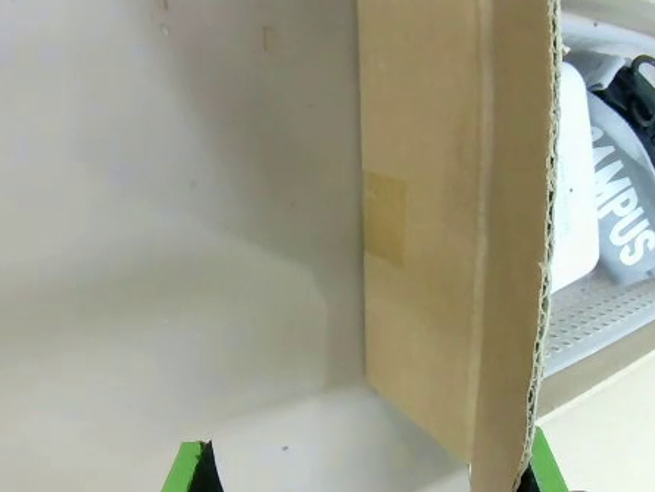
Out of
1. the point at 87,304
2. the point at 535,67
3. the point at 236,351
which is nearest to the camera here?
the point at 535,67

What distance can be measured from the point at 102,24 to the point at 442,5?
0.508ft

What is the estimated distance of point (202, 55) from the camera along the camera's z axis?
0.816ft

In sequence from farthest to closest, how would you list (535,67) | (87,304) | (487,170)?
(87,304)
(487,170)
(535,67)

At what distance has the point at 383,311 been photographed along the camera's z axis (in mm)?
308

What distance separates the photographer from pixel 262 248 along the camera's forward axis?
0.289 metres

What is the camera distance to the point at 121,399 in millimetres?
269

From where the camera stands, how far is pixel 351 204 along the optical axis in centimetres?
30.9

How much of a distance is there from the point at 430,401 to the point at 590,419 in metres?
0.121

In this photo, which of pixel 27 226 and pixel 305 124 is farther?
pixel 305 124

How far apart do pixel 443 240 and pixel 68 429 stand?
0.221 metres

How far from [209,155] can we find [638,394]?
0.327 m

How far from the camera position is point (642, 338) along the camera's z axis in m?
0.354

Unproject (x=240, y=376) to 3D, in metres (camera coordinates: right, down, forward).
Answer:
(-0.050, 0.075, 0.301)

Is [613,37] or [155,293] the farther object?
[613,37]

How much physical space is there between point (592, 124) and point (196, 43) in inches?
10.15

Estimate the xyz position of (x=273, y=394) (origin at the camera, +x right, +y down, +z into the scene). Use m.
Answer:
(-0.033, 0.089, 0.315)

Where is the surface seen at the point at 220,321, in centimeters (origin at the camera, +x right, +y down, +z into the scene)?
(-5.9, 4.1, 28.7)

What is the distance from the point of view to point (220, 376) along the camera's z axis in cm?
29.5

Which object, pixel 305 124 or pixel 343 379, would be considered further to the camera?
pixel 343 379

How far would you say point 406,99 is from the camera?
0.833ft

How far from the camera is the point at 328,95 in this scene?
0.938 ft

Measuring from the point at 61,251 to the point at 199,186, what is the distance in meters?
0.076
